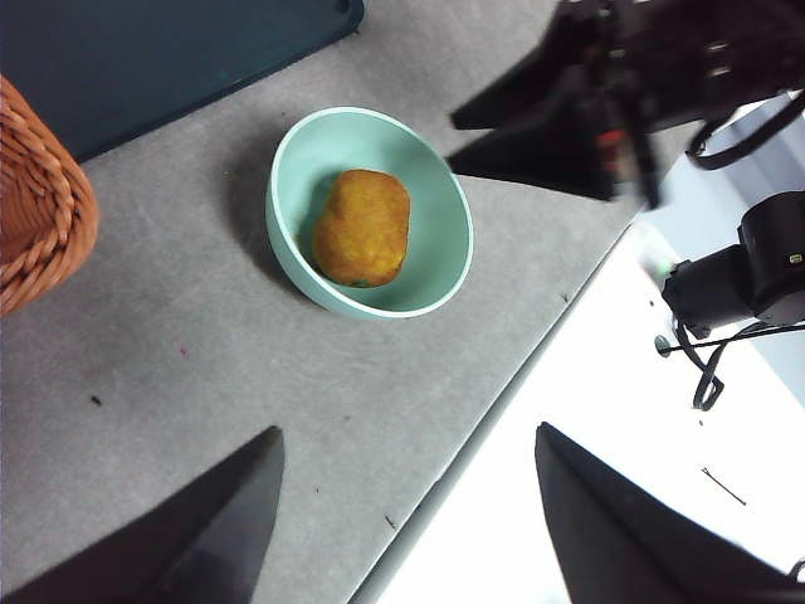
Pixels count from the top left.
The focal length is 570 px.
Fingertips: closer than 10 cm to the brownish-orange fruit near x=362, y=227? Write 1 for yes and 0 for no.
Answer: 0
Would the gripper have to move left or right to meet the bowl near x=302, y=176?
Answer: left
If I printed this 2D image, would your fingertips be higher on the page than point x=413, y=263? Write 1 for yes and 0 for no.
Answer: 0
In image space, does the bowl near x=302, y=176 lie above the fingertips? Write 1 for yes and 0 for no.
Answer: 1
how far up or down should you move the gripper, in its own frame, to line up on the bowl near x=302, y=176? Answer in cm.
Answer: 2.4 up
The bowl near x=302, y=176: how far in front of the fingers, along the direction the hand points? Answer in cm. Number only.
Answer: 23.1
